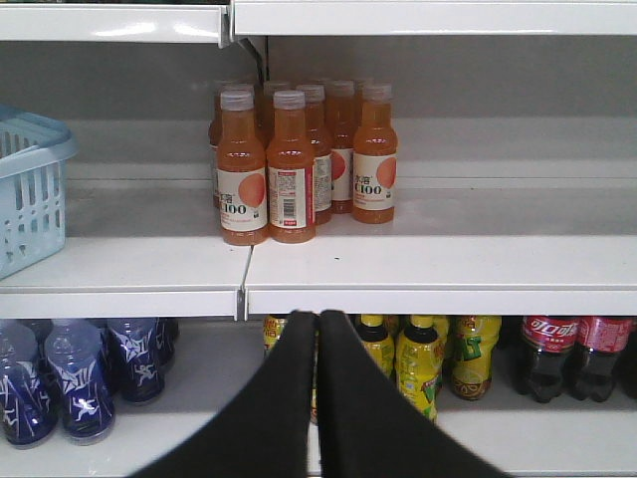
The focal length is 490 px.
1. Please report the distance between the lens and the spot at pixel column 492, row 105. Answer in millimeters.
827 millimeters
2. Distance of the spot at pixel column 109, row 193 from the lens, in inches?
33.2 inches
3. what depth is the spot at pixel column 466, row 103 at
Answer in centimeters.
82.6 centimeters
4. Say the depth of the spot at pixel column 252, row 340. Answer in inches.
37.6 inches
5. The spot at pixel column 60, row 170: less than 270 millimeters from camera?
no
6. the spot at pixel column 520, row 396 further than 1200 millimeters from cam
no
